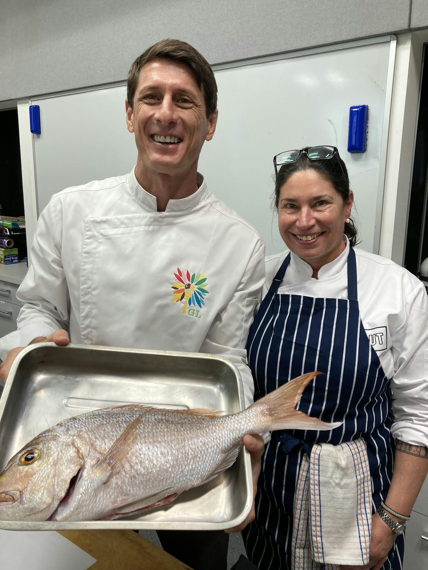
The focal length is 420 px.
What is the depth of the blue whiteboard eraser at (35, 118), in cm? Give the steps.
Endpoints: (34, 104), (36, 134)
Actual span ≈ 21.0 cm
Span in pixels = √((36 - 34)² + (134 - 104)²) = 30 px
Distance = focal length × actual span / span in pixels = 420 × 21.0 / 30 = 294.0 cm
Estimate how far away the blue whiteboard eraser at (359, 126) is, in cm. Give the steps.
Endpoints: (359, 105), (357, 153)
Actual span ≈ 19.3 cm
Span in pixels = √((359 - 357)² + (153 - 105)²) = 48 px
Distance = focal length × actual span / span in pixels = 420 × 19.3 / 48 = 168.9 cm
